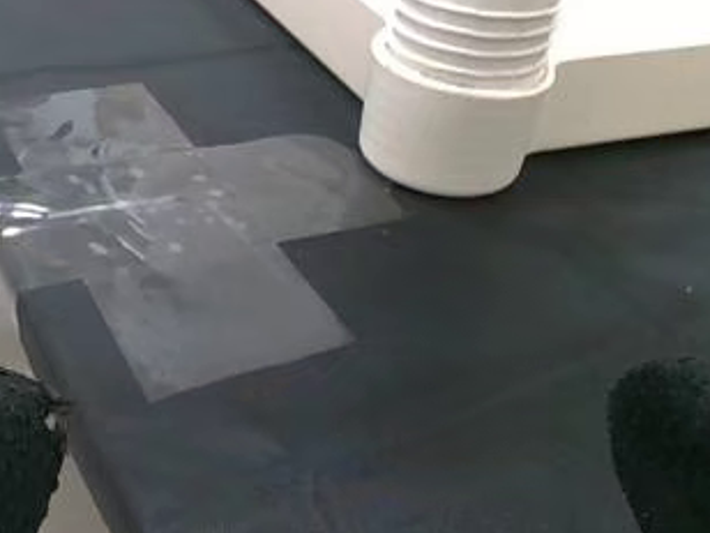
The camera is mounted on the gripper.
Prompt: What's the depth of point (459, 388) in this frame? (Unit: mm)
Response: Maybe 225 millimeters.

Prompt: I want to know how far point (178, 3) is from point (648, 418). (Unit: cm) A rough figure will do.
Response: roughly 35 centimeters

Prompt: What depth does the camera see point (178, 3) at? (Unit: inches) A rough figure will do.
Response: Depth: 16 inches.

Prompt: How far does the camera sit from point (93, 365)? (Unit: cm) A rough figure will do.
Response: Its depth is about 21 centimeters.

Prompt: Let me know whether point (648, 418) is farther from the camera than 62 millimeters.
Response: yes

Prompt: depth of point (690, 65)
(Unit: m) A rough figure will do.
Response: 0.33 meters or so.

